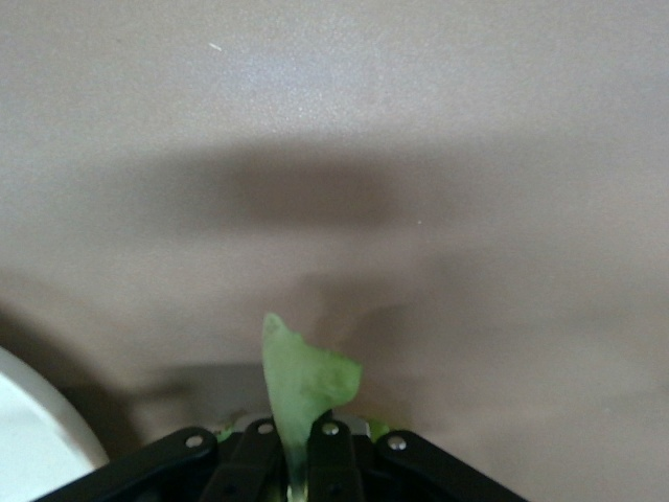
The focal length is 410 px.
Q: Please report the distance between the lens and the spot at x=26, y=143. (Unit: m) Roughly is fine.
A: That's 0.14m.
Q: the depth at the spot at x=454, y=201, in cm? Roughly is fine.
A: It's 14cm away.
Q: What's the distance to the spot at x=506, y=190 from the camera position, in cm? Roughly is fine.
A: I'd say 14cm.
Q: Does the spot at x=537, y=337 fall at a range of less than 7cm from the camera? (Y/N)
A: N.
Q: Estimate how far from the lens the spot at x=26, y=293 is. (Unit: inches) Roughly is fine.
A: Close to 6in.
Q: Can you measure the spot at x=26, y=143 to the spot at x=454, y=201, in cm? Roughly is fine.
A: Just about 15cm.
